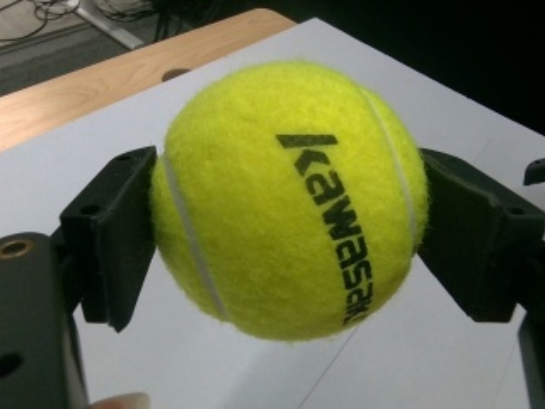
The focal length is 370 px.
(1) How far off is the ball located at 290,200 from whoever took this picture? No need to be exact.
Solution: about 2in
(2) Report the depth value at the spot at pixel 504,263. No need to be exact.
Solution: about 3in
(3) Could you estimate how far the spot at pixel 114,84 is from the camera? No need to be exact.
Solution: about 16in
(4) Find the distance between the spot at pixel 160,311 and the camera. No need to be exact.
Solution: about 9in
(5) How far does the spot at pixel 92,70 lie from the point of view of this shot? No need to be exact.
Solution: about 17in
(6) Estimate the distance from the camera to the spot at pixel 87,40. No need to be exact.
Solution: about 67in
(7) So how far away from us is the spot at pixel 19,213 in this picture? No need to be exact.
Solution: about 10in
